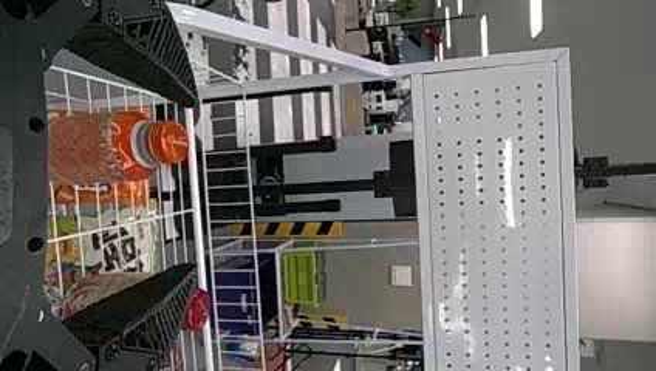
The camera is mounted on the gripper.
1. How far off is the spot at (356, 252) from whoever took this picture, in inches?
approx. 86 in
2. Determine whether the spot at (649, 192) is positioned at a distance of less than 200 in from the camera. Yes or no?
yes
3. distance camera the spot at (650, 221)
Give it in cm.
approx. 179 cm
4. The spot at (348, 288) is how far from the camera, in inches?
approx. 87 in
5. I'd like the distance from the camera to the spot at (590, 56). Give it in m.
approx. 2.64 m
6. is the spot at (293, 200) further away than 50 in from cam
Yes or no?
yes
